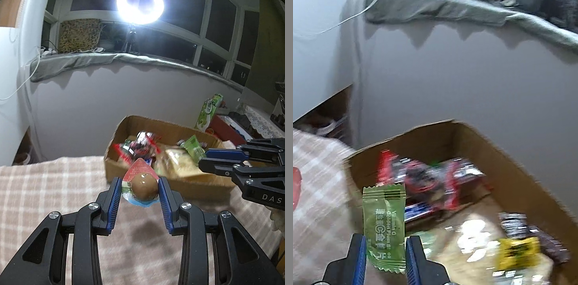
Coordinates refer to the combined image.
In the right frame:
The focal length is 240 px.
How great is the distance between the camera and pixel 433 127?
307mm

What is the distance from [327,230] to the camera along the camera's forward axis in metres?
0.233

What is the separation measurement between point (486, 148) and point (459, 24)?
414mm

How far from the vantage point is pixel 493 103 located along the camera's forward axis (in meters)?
0.649

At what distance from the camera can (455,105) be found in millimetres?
700

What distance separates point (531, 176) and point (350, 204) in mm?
210

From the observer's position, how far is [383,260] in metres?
0.110

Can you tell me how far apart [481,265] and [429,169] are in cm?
11.1

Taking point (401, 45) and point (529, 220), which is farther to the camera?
point (401, 45)

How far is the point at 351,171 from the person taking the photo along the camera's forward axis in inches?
9.69

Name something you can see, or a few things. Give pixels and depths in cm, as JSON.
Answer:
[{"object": "green candy packet", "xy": [385, 226], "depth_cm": 11.7}, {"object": "cardboard box", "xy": [492, 151], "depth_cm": 29.3}]

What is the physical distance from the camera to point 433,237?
0.799 feet

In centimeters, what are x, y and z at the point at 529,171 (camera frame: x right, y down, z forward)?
(28.9, 7.8, 70.3)

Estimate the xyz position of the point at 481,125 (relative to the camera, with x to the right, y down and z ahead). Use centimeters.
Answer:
(13.4, -5.2, 69.5)

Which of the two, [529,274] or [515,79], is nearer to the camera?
[529,274]

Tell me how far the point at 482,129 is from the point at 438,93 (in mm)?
163

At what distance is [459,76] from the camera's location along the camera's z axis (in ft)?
2.134

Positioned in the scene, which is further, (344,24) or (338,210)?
(344,24)
